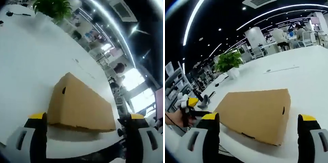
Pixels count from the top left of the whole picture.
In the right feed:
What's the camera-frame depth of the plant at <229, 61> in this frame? about 0.77 m
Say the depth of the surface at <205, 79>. about 5.20 m
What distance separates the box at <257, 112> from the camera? about 0.17 m
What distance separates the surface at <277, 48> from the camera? about 2.83 m
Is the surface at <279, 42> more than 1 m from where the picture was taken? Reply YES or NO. YES
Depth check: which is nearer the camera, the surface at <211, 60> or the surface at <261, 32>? the surface at <261, 32>
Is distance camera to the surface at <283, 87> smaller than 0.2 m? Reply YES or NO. NO
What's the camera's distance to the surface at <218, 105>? about 0.32 m
